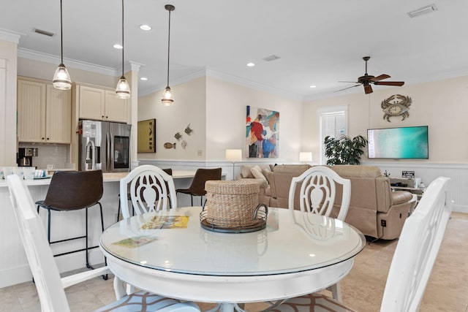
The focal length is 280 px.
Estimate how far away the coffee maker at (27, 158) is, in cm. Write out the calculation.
Edges: (16, 155), (37, 155)
True size ≈ 34.7 cm
Size in pixels = 37 - 16 = 21 px
Distance = focal length · true size / size in pixels = 280 · 34.7 / 21 = 462.7 cm
